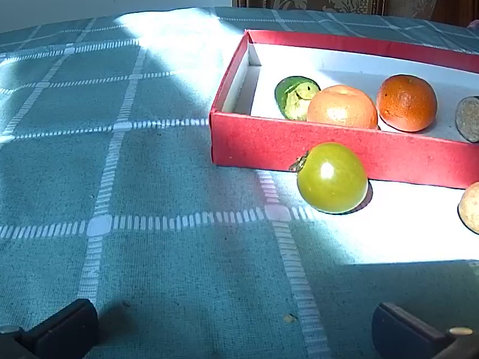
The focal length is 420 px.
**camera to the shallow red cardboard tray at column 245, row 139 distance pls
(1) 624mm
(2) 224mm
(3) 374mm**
2

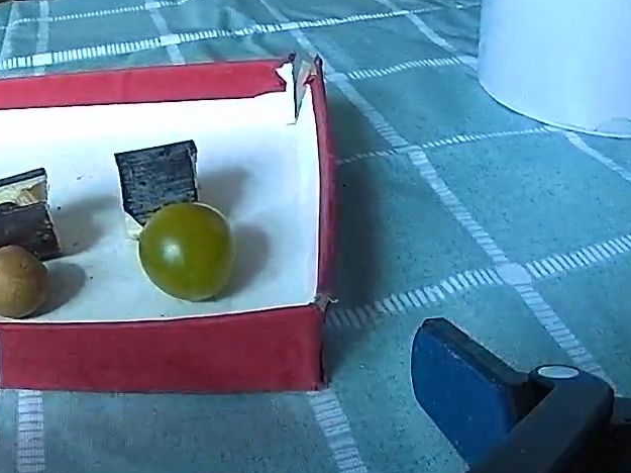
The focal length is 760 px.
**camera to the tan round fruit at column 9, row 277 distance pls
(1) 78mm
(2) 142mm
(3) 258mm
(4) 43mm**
3

